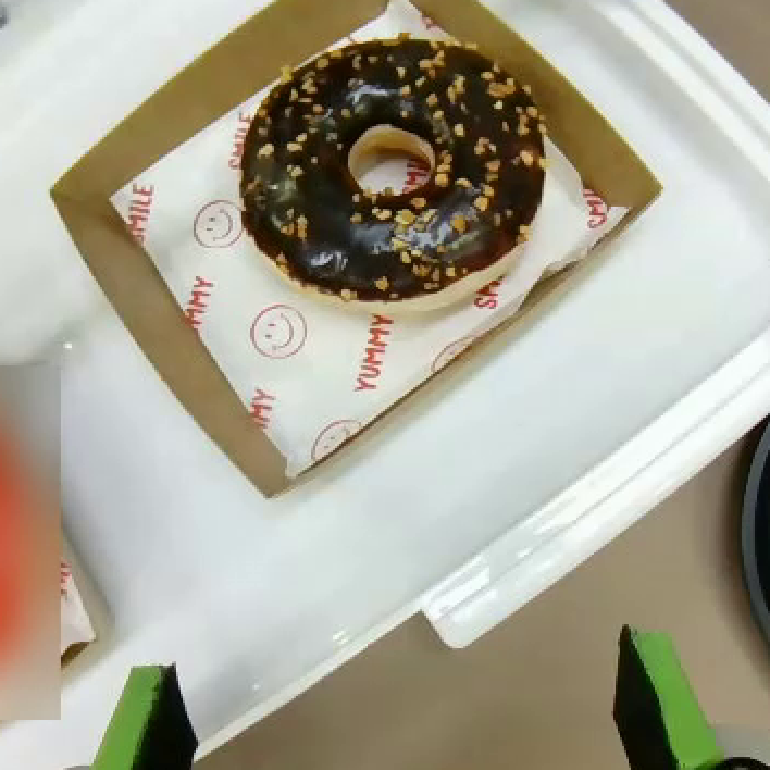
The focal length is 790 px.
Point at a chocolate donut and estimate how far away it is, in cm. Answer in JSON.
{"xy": [427, 98], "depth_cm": 21.8}
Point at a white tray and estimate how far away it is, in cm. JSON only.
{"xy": [721, 301], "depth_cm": 22.1}
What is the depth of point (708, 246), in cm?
22.3
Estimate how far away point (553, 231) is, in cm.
23.1
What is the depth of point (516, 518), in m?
0.23
